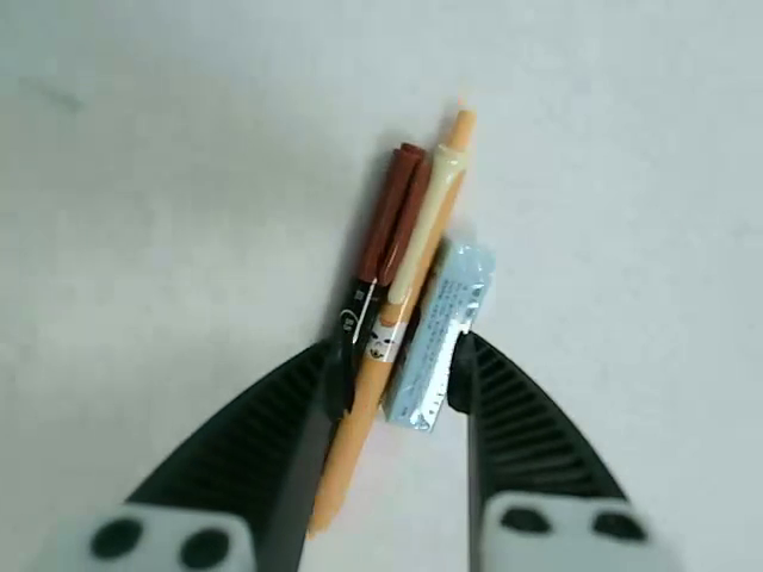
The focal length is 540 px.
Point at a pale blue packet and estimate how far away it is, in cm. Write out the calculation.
Position in the image: (459, 279)
Opposite edges: (404, 424), (472, 244)
Apparent span = sqrt((472 - 404)**2 + (424 - 244)**2) = 192 px
Physical span ~ 6.2 cm
Depth = focal length * physical span / apparent span = 540 * 6.2 / 192 = 17.4 cm
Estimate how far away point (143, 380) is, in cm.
16.9
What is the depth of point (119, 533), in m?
0.08
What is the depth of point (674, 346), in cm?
20.2
